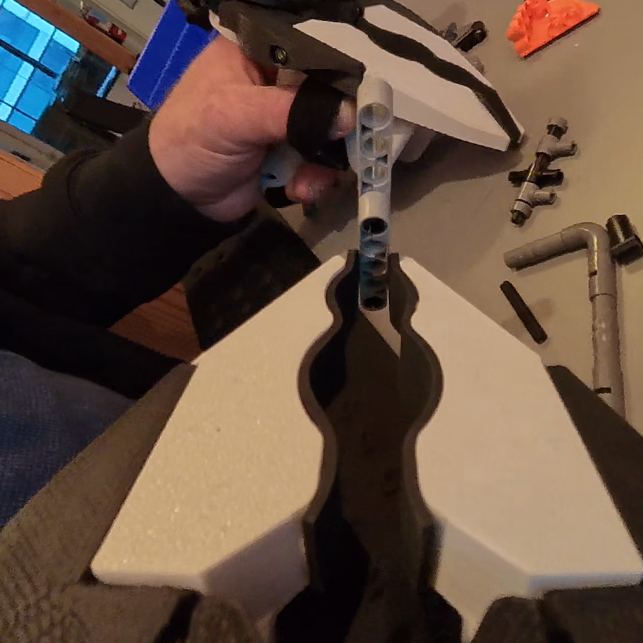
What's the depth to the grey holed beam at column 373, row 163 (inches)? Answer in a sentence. In this image, the depth of the grey holed beam at column 373, row 163 is roughly 5.0 inches.
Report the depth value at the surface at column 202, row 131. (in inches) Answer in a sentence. Seen from the camera, the surface at column 202, row 131 lies at a depth of 11.2 inches.
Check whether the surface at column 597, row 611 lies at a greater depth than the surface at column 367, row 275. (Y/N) N.
